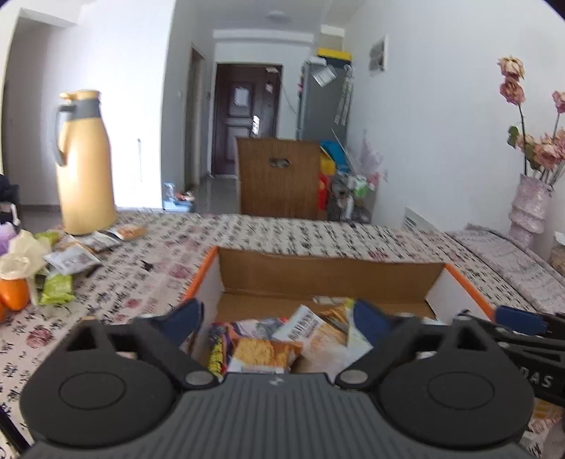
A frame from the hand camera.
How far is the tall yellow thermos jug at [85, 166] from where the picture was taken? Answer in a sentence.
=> The depth of the tall yellow thermos jug at [85, 166] is 0.4 m.
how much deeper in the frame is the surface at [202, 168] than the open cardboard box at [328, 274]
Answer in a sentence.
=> From the viewpoint, the surface at [202, 168] is farther than the open cardboard box at [328, 274] by approximately 3.8 m.
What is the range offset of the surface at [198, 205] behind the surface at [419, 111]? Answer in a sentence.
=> The additional distance from the camera to the surface at [198, 205], beyond the surface at [419, 111], is 1.7 m.
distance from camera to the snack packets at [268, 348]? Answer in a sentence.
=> The picture puts the snack packets at [268, 348] at a depth of 0.2 m.
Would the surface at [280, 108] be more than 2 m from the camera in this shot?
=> yes
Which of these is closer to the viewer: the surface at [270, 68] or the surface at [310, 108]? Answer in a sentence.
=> Between the surface at [270, 68] and the surface at [310, 108], the one more in the foreground is the surface at [310, 108].
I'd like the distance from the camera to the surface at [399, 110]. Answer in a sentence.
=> The surface at [399, 110] lies at roughly 1.6 m from the camera.
